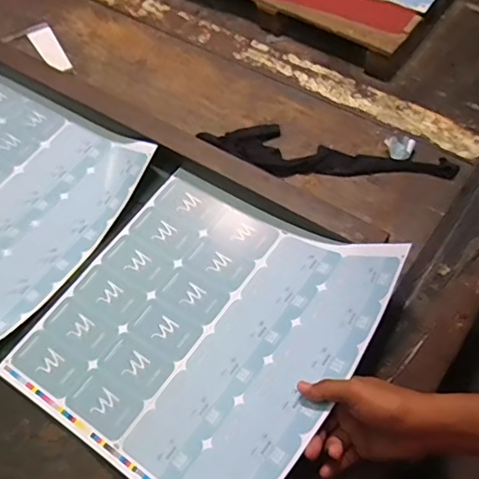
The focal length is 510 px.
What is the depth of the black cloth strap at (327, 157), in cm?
72.9
